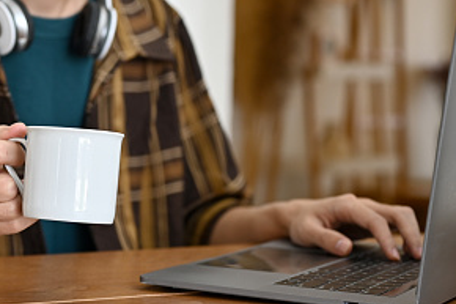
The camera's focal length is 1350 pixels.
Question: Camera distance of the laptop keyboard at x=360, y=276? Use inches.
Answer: 46.3

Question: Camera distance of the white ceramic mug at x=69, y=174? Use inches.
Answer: 40.9

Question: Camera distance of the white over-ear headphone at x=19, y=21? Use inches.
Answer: 56.8

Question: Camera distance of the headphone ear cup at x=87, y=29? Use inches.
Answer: 59.5

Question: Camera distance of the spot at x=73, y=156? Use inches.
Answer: 40.9

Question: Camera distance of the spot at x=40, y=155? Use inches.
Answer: 41.1

